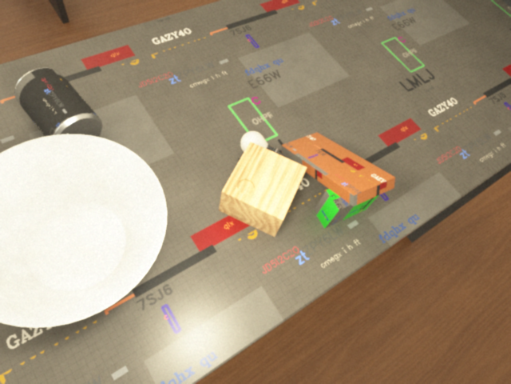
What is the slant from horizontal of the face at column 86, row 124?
90 deg
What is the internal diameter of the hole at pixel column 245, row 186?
2.4 cm
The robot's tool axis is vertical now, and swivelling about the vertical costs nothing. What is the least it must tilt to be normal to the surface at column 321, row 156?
31 deg
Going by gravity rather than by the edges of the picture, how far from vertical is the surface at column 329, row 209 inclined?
0 deg
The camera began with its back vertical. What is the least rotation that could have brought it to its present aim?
60 deg
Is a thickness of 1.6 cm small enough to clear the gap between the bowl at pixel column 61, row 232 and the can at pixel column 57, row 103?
yes
